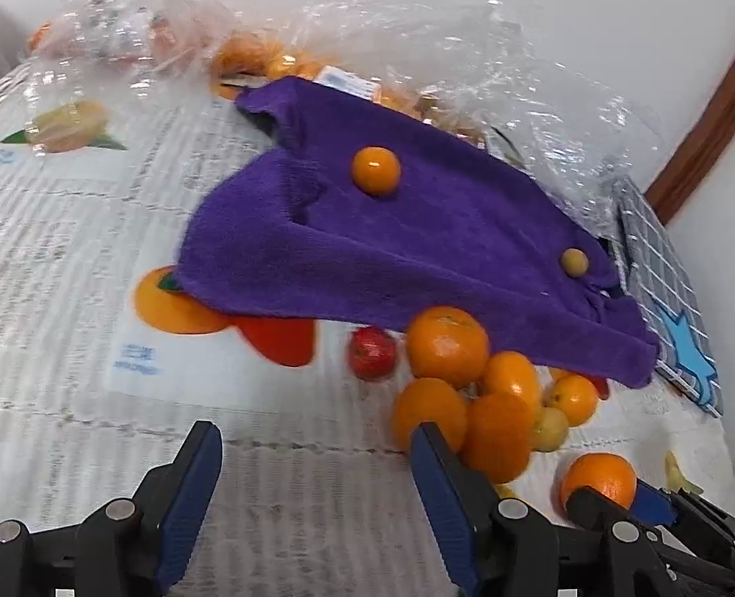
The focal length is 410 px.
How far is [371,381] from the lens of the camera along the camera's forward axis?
0.594ft

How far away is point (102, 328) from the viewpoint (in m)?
0.135

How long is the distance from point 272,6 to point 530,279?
0.395 metres

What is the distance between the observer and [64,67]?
0.595ft

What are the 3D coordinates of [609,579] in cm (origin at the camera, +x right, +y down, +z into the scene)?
(4.7, 5.0, 5.2)

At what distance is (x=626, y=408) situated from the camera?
28.1cm

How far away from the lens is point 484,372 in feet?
0.644

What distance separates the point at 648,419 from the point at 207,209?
0.373 metres

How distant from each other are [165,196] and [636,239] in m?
0.500

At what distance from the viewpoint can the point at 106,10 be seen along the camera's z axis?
20.5cm

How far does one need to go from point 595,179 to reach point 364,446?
42.7 centimetres

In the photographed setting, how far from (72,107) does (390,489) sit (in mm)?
283

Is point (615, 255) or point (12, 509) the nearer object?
point (12, 509)

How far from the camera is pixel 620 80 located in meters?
0.493

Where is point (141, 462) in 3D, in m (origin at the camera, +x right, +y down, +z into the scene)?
(-0.074, 0.055, 0.113)

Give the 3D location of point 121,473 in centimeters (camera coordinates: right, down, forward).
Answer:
(-8.0, 5.7, 10.6)

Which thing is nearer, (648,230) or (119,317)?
(119,317)

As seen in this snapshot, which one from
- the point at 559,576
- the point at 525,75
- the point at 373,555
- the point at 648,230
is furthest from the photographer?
the point at 648,230

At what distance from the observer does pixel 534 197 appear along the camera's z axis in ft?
1.295

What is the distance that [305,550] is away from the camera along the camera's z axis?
4.65 inches

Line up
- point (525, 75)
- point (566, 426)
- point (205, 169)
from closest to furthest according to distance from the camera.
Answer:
point (566, 426), point (205, 169), point (525, 75)

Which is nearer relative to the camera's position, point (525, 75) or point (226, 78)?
point (226, 78)

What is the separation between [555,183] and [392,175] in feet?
0.797
